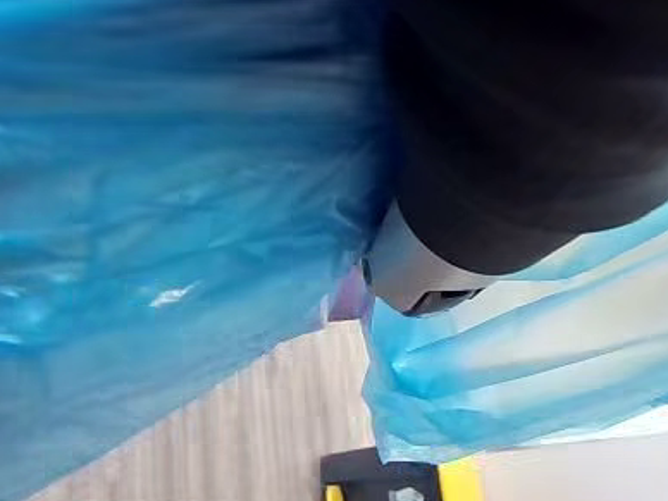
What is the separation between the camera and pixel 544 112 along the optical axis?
66mm

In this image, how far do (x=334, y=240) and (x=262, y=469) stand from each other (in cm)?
127.3

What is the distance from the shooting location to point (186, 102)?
0.265 ft

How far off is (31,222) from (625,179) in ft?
0.30

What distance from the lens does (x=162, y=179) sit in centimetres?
8.7

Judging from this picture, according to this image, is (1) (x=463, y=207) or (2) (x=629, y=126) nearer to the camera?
(2) (x=629, y=126)

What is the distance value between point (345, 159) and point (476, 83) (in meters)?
0.03

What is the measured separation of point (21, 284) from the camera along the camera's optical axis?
9.5 centimetres

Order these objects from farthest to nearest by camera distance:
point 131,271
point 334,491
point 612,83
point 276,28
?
point 334,491 → point 131,271 → point 276,28 → point 612,83

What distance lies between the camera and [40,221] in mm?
88

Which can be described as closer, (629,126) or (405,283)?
(629,126)

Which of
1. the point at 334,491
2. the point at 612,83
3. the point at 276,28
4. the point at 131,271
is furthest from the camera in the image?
the point at 334,491

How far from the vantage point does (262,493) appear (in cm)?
125.2

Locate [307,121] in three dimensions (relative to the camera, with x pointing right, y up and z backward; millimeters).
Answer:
(-5, 23, -94)

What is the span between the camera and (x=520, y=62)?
6.3cm

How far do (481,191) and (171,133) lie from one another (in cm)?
4.9

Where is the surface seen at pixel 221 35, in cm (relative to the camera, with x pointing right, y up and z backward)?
(-1.6, 3.1, -7.7)

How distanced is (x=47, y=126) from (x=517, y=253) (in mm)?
75

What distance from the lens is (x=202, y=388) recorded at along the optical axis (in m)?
0.15

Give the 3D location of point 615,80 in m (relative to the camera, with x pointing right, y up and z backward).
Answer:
(0.034, 0.021, -0.057)

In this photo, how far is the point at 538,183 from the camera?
2.98 inches

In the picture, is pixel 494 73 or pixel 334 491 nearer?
pixel 494 73
